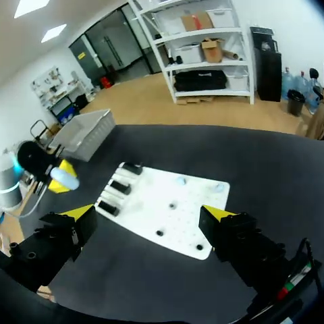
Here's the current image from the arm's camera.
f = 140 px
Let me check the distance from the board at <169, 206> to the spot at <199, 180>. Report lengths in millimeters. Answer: About 86 mm
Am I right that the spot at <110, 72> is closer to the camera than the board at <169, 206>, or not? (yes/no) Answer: No
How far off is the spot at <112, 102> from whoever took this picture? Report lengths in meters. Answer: About 2.965 m
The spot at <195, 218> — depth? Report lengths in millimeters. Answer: About 251 mm
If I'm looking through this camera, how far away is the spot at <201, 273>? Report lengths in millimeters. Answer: About 184 mm
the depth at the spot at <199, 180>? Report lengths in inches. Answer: About 11.8 in
